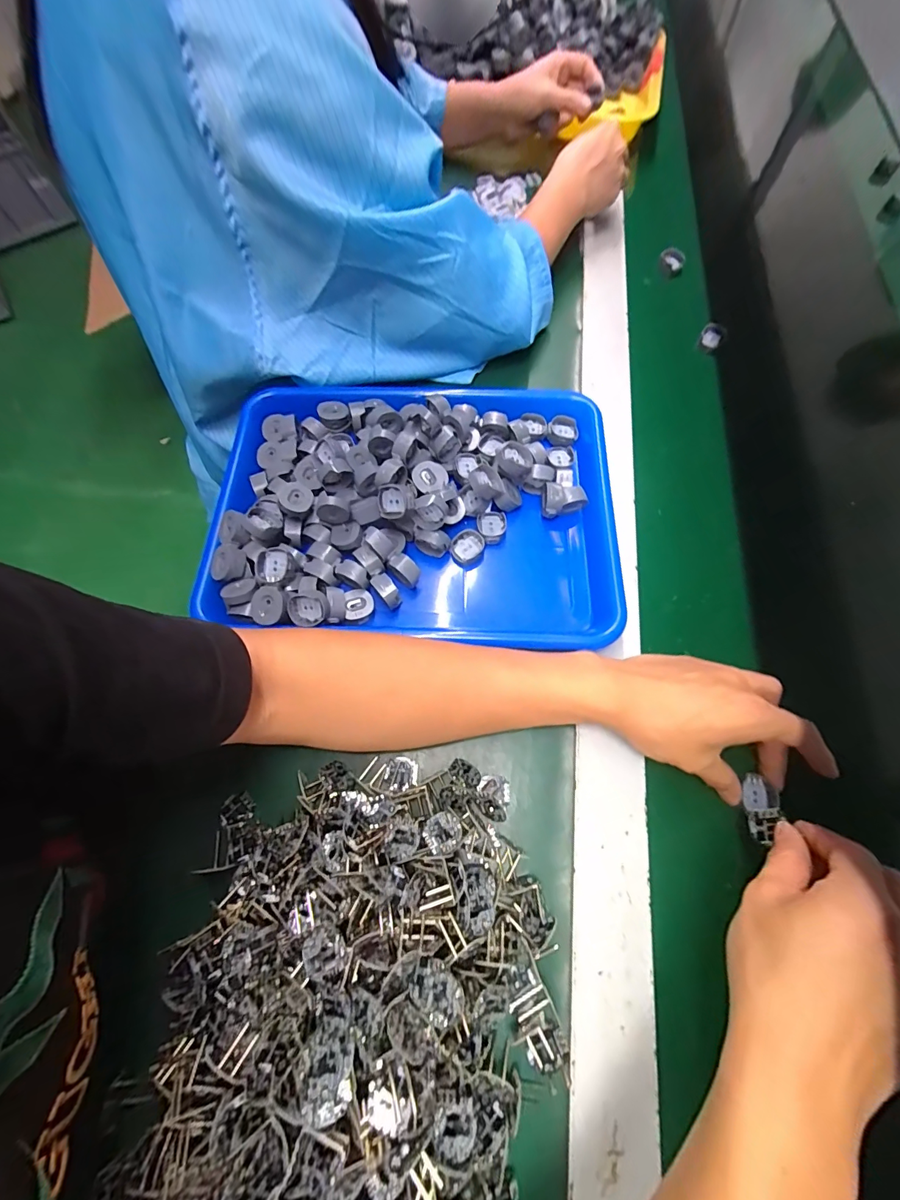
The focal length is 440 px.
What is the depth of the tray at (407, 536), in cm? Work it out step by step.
Edges: (207, 533), (618, 544)
Physical span: about 35.2 cm
Span in the image = sqrt((618 - 207)^2 + (544 - 533)^2) = 411 px
Distance from the camera = focal length * physical span / span in the image = 440 * 35.2 / 411 = 37.7 cm
